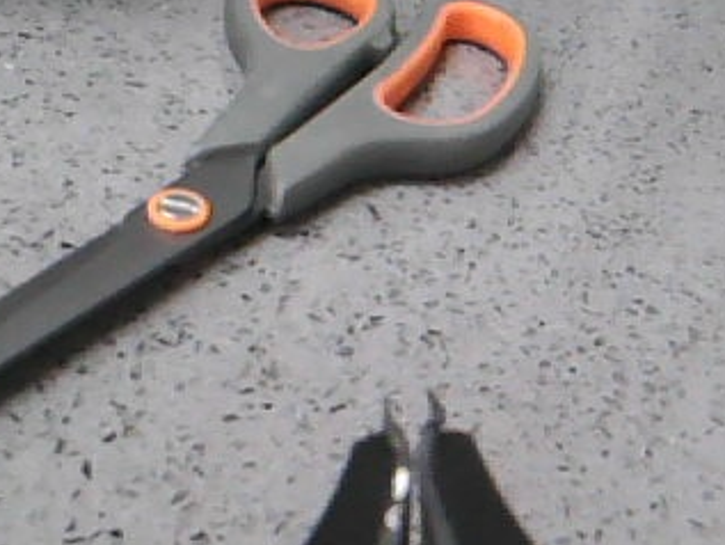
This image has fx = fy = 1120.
closer to camera (the scissors at (280, 156) vs point (687, 468)) - point (687, 468)
point-to-point distance point (538, 491)–point (662, 397) - 3.8 centimeters
point (72, 257) camera depth - 20.0 centimeters
